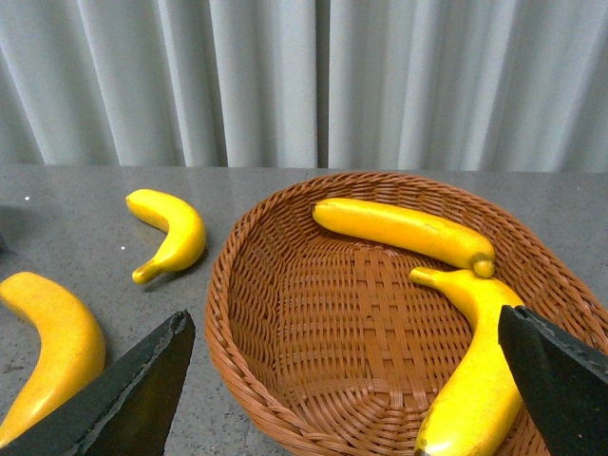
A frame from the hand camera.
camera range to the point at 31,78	59.3 cm
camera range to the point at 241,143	63.0 cm
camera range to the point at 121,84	59.0 cm
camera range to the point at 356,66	56.1 cm
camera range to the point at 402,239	36.3 cm
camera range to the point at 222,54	55.5 cm
